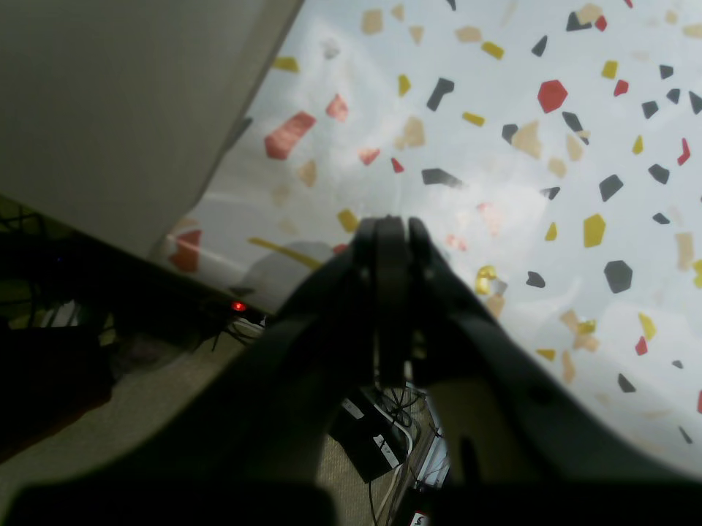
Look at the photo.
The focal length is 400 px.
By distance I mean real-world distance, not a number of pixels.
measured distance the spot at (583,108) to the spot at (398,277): 0.135 metres
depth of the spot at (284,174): 0.149 metres
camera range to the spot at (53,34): 0.153 metres
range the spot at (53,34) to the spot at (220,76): 0.059 metres
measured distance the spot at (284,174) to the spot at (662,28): 0.181 metres
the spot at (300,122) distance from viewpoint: 0.148 metres
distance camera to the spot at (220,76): 0.158 metres
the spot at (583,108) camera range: 0.165 metres
